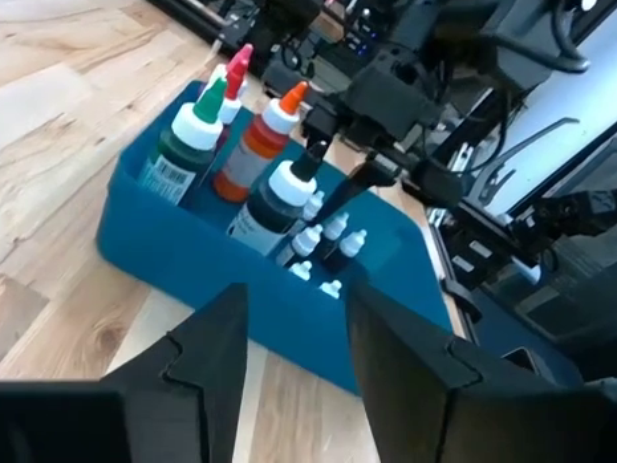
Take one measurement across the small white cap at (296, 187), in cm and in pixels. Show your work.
Physical span ≈ 2.6 cm
Endpoints: (275, 171), (309, 197)
Span in pixels = √((309 − 275)² + (197 − 171)²) = 43 px
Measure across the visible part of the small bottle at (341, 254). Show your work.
Physical span ≈ 5.0 cm
Endpoints: (327, 269), (365, 231)
Span in pixels = √((365 − 327)² + (269 − 231)²) = 54 px
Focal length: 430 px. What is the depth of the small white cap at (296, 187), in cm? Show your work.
Depth = focal length × physical span ÷ span in pixels = 430 × 2.6 ÷ 43 = 26.0 cm
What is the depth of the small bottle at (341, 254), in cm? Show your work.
Depth = focal length × physical span ÷ span in pixels = 430 × 5.0 ÷ 54 = 39.8 cm
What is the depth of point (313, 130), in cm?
34.3
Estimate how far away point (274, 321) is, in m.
0.268
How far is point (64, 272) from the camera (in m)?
0.248
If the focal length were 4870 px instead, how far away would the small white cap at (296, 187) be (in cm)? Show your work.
Depth = focal length × physical span ÷ span in pixels = 4870 × 2.6 ÷ 43 = 294.5 cm
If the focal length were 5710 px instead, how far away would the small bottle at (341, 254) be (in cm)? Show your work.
Depth = focal length × physical span ÷ span in pixels = 5710 × 5.0 ÷ 54 = 528.7 cm
